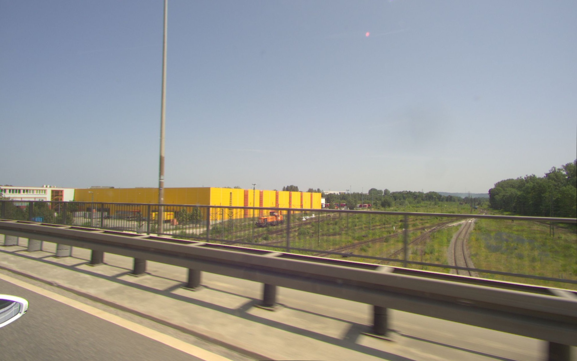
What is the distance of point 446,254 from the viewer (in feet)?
186

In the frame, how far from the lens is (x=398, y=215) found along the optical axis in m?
5.34

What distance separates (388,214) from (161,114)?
24.5 feet

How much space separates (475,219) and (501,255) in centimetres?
6275

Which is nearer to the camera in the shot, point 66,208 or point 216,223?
point 216,223

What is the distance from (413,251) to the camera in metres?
55.5

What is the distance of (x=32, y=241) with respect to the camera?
7663 millimetres

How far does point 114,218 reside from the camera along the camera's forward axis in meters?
9.84

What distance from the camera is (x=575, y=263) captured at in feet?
152

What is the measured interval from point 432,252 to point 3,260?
2345 inches

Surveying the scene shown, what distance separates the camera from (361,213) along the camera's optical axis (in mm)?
5704

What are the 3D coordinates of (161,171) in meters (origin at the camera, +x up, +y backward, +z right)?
(0.44, -9.26, -3.98)

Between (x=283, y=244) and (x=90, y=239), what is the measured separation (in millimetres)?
56558

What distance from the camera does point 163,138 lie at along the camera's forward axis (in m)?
9.32

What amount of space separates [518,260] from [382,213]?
192 feet

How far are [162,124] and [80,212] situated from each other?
487 cm

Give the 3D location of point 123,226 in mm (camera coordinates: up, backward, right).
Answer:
(-1249, -9549, -5346)

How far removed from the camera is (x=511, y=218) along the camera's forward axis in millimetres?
4485

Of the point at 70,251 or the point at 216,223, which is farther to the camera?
the point at 216,223

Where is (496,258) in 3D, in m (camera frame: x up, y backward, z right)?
(-12.15, -51.74, 36.37)

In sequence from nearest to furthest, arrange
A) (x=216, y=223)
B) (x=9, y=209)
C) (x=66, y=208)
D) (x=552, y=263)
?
(x=216, y=223)
(x=66, y=208)
(x=9, y=209)
(x=552, y=263)

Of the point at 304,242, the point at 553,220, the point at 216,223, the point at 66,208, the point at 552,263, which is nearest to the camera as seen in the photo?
the point at 553,220
